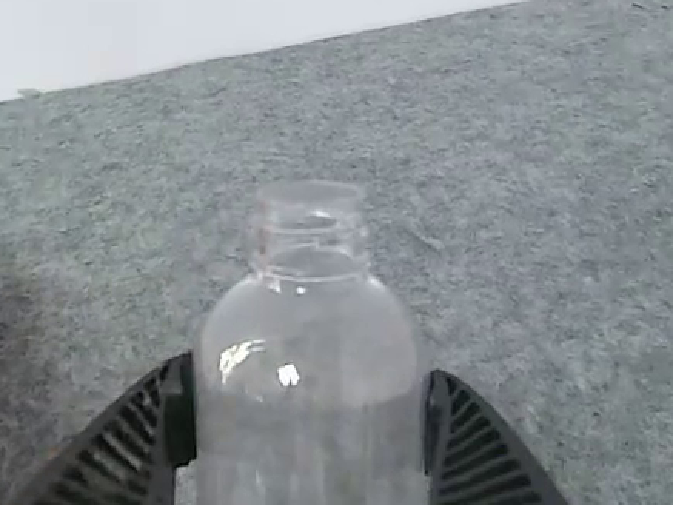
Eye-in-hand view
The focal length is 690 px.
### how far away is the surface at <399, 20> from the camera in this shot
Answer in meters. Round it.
0.53 m

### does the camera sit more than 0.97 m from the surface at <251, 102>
No

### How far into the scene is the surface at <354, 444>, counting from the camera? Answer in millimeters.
129 mm

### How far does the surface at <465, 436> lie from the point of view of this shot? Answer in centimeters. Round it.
11 cm

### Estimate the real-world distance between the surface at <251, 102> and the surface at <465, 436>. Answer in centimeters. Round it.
38 cm

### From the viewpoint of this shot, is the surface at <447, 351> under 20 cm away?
No

